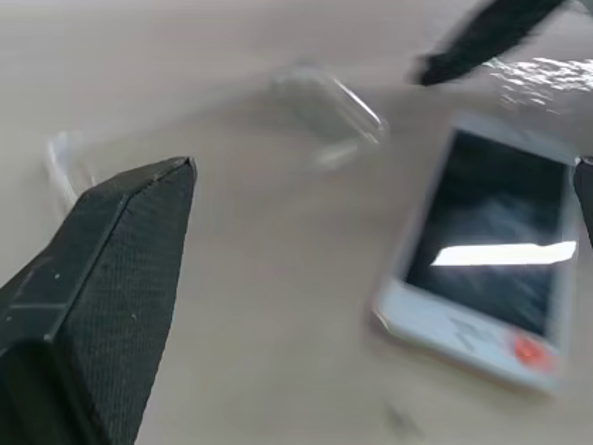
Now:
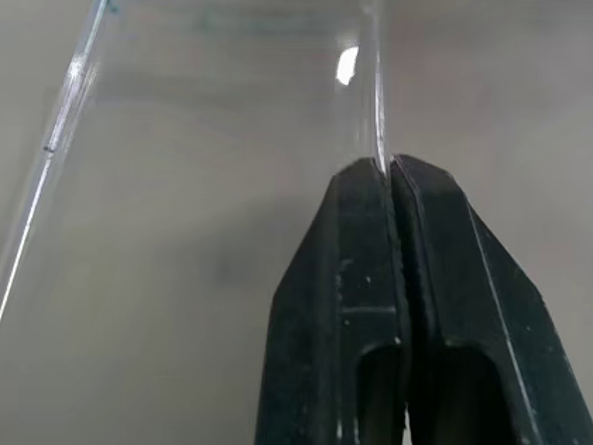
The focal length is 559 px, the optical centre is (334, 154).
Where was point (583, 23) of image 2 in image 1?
out of view
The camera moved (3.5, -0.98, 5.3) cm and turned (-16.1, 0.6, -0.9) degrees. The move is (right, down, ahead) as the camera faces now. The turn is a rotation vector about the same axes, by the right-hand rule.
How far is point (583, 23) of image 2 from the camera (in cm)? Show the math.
In image 1: out of view, so can't triangulate
Estimated depth ≈ 17.1 cm
